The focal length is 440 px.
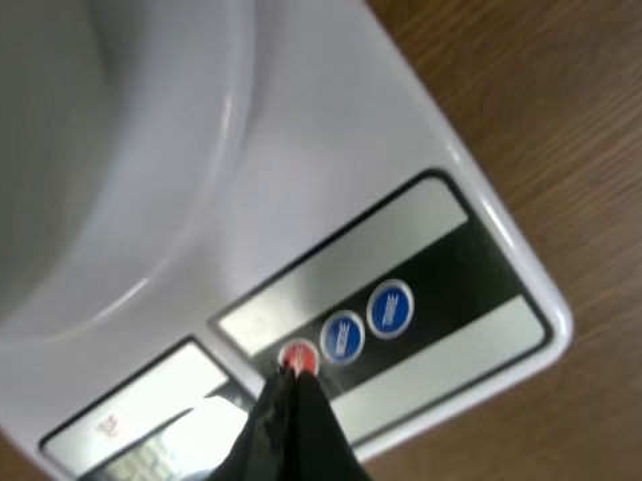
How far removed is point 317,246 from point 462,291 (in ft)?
0.12

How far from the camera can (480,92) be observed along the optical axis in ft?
0.36

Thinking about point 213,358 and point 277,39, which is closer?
point 277,39

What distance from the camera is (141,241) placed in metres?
0.10

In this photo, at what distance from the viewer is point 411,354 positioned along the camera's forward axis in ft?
0.37

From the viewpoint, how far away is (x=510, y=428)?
133 millimetres

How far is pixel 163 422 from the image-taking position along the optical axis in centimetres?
12.3

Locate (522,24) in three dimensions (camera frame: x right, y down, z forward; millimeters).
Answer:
(48, -52, 105)

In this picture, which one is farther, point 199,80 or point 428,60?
point 428,60

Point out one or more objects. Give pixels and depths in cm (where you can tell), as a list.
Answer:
- white bowl [34,174]
- red button [298,357]: 11.3 cm
- scale [335,127]: 9.4 cm

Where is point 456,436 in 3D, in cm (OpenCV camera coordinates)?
(4.2, 6.1, 13.6)

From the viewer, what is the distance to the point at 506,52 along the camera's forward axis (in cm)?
10.7

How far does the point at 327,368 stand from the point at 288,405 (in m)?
0.04

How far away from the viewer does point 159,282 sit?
107 mm

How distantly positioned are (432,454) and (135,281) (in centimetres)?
10.6

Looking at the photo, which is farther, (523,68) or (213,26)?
(523,68)

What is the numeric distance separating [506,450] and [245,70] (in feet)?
0.43

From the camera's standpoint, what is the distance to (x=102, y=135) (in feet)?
0.29
